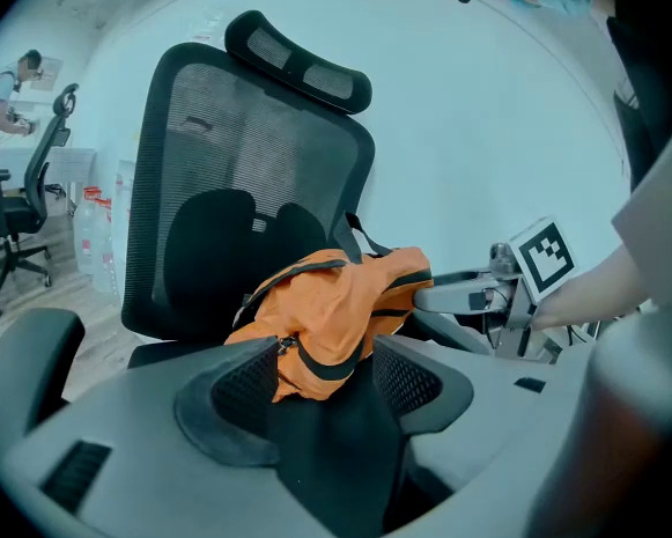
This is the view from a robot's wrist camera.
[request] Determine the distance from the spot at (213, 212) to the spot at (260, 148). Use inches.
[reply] 6.1 in
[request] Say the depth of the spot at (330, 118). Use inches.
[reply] 13.7 in
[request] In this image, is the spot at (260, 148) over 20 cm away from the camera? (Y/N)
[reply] Y
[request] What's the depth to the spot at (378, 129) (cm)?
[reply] 45.6 cm
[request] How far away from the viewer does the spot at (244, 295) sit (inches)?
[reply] 13.1 in
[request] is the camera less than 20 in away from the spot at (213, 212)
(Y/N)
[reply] Y
